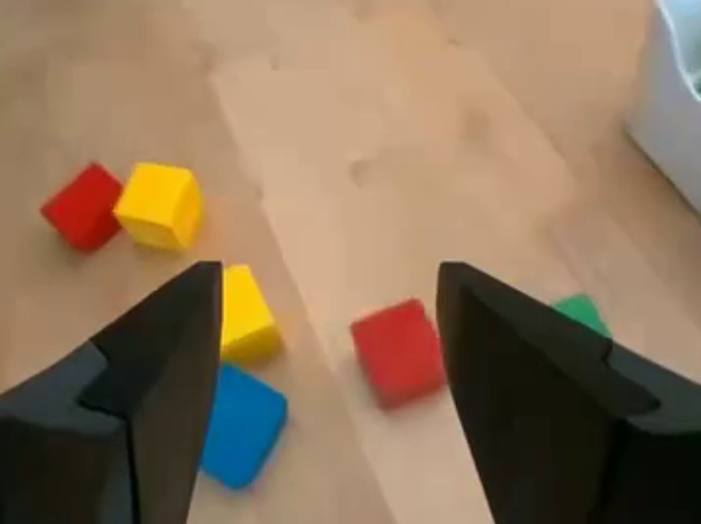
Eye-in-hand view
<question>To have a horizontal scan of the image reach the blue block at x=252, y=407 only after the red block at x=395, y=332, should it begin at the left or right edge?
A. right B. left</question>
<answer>A</answer>
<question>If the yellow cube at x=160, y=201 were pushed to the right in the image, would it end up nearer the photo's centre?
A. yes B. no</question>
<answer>A</answer>
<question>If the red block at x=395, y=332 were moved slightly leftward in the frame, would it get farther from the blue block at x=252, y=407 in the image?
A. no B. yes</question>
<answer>A</answer>
